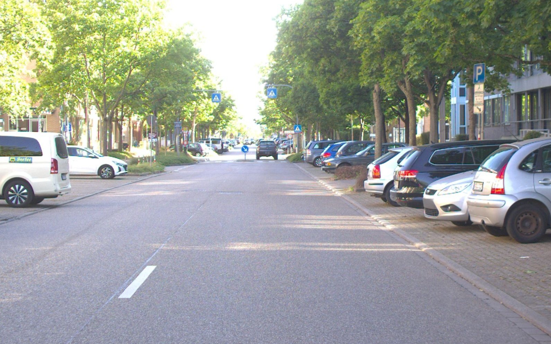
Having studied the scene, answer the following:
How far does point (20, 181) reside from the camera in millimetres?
29461

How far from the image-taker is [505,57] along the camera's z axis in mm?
38766

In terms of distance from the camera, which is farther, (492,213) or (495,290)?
(492,213)

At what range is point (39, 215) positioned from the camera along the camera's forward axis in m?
26.0

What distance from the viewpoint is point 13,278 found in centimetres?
1358

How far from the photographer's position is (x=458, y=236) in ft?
60.7

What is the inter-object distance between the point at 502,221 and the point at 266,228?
4.79 metres

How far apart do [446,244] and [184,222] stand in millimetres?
6266

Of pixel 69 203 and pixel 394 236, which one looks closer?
pixel 394 236

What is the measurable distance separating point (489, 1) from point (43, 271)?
8883 mm

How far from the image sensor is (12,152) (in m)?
29.4

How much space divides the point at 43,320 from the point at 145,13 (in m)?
47.8

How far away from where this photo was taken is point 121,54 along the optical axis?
56.2m

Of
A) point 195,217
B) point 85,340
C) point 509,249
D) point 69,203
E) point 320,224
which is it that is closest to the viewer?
point 85,340

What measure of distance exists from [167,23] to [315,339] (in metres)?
48.9

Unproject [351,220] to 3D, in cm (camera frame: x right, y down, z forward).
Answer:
(144, 92, 2248)

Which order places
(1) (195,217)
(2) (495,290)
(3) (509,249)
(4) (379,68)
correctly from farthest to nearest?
(4) (379,68) → (1) (195,217) → (3) (509,249) → (2) (495,290)

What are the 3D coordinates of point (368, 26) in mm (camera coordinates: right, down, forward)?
(2535, -3957, 32432)

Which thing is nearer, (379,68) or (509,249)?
(509,249)

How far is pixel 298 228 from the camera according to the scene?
20.5 metres

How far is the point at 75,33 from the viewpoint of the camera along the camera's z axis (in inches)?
2260

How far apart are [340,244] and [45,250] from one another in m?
4.28

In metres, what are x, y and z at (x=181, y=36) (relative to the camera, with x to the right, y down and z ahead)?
(-4.47, -6.44, 56.87)
